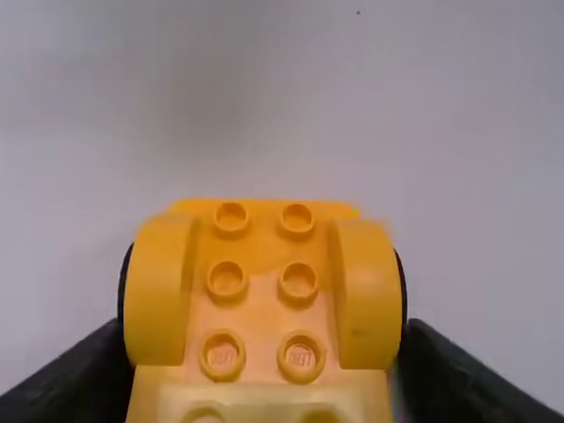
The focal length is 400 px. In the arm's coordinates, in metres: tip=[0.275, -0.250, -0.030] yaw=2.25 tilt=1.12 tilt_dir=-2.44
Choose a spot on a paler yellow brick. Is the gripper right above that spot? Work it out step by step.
Paler yellow brick: pixel (260, 409)
Spot straight below the gripper: (264, 341)
Offset right in the picture ≈ 0.000 m
Offset up in the picture ≈ -0.018 m
Picture right, in the arm's axes = (cos(yaw), sin(yaw)) = (cos(2.25), sin(2.25)) = (-0.628, 0.778)
Picture up, in the arm's axes = (-sin(yaw), cos(yaw)) = (-0.778, -0.628)
Move = offset right × picture right + offset up × picture up = 0.000 × (-0.628, 0.778) + (-0.018) × (-0.778, -0.628) = (0.014, 0.011) m
Target = tip + move = (0.275, -0.250) + (0.014, 0.011) = (0.289, -0.239) m
Distance to move = √(0.014² + 0.011²) = 0.018 m
Lined up (within 0.02 m)? 0.018 < 0.02, so yes
